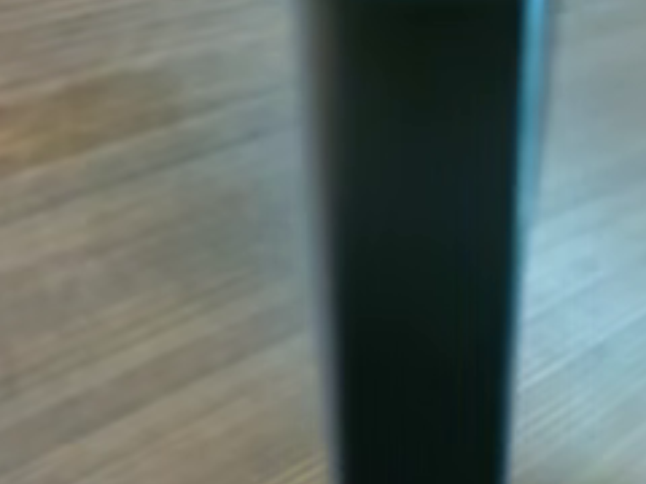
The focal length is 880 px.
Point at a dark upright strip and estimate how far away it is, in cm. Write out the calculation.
Location: (429, 240)
Endpoints: (320, 233), (516, 242)
Apparent size = √((516 - 320)² + (242 - 233)²) = 196 px
True size ≈ 1.1 cm
Depth = focal length × true size / apparent size = 880 × 1.1 / 196 = 4.9 cm
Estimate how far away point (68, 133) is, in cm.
19.5
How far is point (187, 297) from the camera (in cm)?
23.1
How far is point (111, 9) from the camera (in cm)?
19.1
